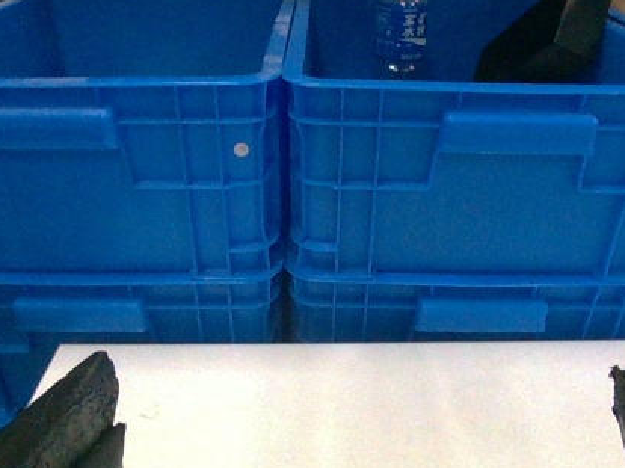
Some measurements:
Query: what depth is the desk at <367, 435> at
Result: 40.8 cm
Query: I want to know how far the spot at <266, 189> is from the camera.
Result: 44.7 cm
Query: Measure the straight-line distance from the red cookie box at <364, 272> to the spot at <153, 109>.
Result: not in view
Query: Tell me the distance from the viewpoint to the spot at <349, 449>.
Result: 39.8 cm
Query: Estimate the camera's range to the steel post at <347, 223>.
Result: can't see any steel post
